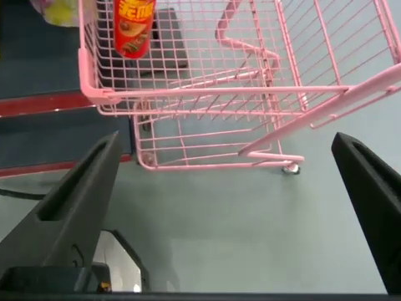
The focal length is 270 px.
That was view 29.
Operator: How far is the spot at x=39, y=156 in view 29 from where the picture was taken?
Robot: 38.0 inches
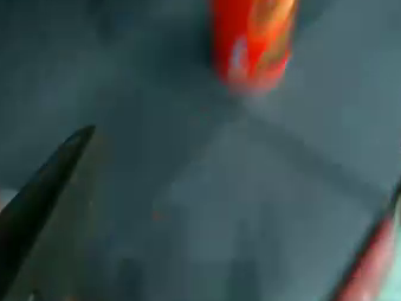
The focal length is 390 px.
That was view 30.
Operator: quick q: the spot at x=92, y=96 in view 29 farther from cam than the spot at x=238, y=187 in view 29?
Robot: No
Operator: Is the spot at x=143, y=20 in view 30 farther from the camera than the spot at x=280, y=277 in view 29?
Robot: No
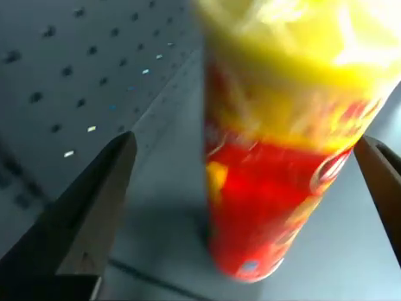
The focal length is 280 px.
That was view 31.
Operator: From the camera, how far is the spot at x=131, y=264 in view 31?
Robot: 9.6 inches
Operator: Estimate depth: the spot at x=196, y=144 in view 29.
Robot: 42.9 inches
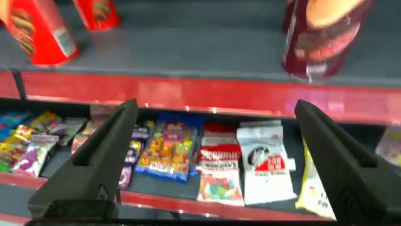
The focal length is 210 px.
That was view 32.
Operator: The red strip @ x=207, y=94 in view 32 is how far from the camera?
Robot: 10.2 inches
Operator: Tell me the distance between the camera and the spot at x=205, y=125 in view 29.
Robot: 43.6 inches
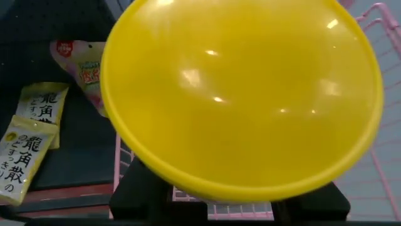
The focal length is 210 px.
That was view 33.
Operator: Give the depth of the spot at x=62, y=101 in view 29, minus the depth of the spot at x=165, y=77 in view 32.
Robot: 14.4 inches
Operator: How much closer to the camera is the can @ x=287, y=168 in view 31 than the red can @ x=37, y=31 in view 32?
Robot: 5.9 inches
